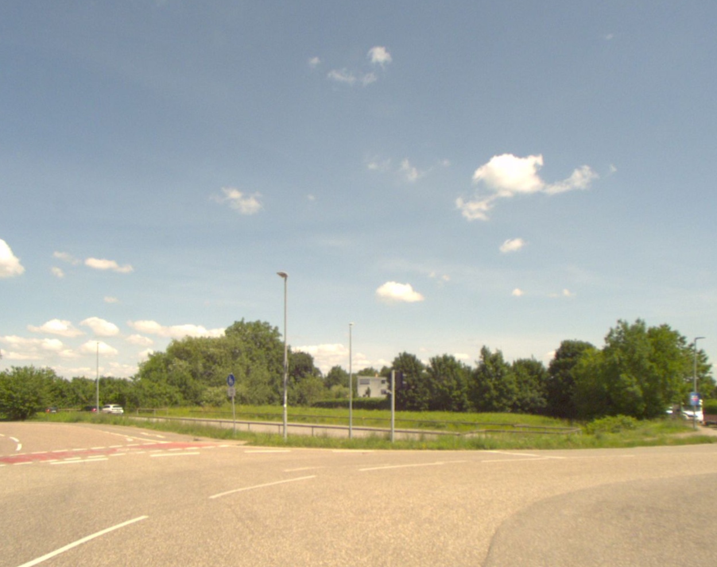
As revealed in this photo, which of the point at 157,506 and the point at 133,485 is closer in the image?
the point at 157,506

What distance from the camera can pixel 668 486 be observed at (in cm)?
1031

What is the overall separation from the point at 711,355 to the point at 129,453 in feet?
202

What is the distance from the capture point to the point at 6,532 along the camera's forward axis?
6.14m

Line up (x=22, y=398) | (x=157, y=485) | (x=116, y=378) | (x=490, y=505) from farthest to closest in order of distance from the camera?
(x=116, y=378) > (x=22, y=398) > (x=157, y=485) > (x=490, y=505)

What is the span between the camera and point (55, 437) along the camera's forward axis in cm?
2314

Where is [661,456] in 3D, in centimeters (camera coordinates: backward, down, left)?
(-1750, 579, -1000)

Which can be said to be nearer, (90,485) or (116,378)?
(90,485)

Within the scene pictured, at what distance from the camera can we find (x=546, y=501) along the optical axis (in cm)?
819

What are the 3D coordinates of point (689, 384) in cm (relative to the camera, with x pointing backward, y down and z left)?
(-4772, 910, -2859)

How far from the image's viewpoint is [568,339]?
72.5 metres

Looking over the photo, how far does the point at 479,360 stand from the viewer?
3029 inches

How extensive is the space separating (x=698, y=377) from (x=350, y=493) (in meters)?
60.4

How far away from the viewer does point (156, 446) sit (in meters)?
18.7

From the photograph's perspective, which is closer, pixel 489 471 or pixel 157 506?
pixel 157 506

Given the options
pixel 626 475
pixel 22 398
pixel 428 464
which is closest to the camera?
pixel 626 475

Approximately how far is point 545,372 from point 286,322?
6615 centimetres

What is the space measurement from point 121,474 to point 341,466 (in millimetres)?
5439

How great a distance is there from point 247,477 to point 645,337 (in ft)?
162

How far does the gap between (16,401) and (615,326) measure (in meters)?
52.0

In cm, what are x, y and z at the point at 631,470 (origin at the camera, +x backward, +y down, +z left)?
(-1311, 472, -682)

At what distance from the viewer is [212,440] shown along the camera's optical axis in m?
22.0

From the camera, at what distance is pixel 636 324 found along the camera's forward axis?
163 feet
